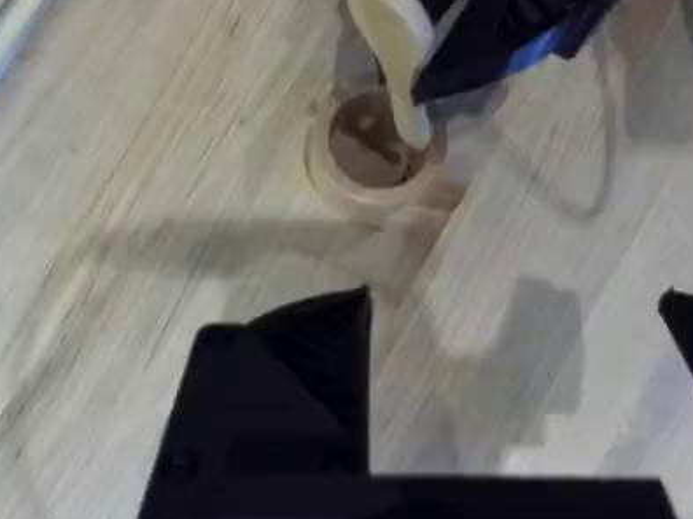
- How far off is the pale cream round-bowled spoon at [394, 44] from the tan-brown wooden cup at [378, 152]?
- I get 111 millimeters.
- How far off is point [186, 264] from point [536, 360]?
- I get 187 millimeters.
- How far off is point [349, 27] from point [319, 194]?
- I get 90 millimeters.
- How far off is point [279, 449] from point [336, 278]?
- I get 187 millimeters.
- Need depth of the tan-brown wooden cup at [378, 152] from the camera.
- I'd say 312 millimeters.
- What's the camera's distance to point [186, 264]?
- Somewhere near 322 millimeters.
